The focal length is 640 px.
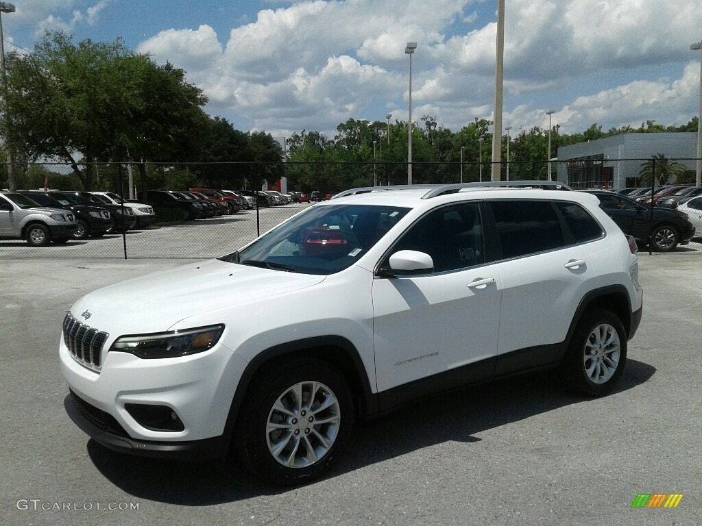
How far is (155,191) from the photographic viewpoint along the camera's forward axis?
31500 millimetres

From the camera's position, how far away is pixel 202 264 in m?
5.10

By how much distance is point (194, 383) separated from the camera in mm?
3385

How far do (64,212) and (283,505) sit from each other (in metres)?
18.3

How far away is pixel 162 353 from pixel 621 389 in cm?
401

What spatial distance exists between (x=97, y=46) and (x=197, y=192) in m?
10.9

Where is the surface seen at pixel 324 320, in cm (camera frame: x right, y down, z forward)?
(-15, 34, 376)

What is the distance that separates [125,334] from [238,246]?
15.1 metres

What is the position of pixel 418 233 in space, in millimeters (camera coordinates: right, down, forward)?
(464, -200, 4406)

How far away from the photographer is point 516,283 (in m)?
4.68

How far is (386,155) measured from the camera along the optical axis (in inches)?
2419

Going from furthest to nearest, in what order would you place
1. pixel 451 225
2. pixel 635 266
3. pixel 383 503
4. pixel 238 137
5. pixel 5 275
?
pixel 238 137 > pixel 5 275 > pixel 635 266 > pixel 451 225 > pixel 383 503

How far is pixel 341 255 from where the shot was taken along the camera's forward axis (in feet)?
14.0

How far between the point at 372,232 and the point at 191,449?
1.84 meters

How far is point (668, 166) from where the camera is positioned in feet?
156

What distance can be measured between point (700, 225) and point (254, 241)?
632 inches

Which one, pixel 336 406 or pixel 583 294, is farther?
pixel 583 294

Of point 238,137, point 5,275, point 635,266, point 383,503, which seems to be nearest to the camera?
point 383,503

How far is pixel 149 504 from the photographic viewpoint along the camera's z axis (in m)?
3.58

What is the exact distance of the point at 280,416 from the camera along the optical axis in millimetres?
3689

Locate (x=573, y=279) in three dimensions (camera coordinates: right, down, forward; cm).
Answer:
(174, 13, 502)

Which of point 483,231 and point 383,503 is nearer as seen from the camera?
point 383,503
